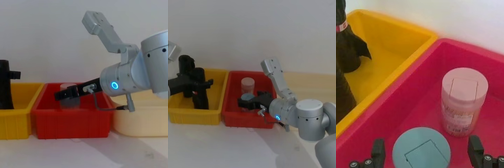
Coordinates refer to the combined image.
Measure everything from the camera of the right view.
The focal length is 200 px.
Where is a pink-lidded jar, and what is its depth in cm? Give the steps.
Position in the image: (463, 101)
Opposite edges: (441, 101), (483, 101)
Apparent size = 483 − 441 = 42 px
Real size ≈ 4.6 cm
Distance from the camera = focal length × real size ÷ apparent size = 200 × 4.6 ÷ 42 = 21.9 cm
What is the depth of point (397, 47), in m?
0.364
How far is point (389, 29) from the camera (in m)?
0.346
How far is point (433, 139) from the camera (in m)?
0.173
